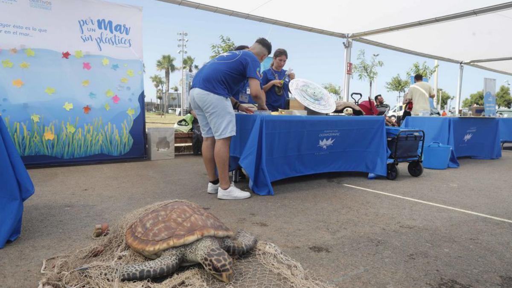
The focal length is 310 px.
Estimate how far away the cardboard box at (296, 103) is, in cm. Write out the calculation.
Opposite edges: (289, 107), (305, 107)
True size ≈ 23.1 cm
Size in pixels = 305 − 289 = 16 px
Depth = focal length × true size / size in pixels = 310 × 23.1 / 16 = 447.6 cm
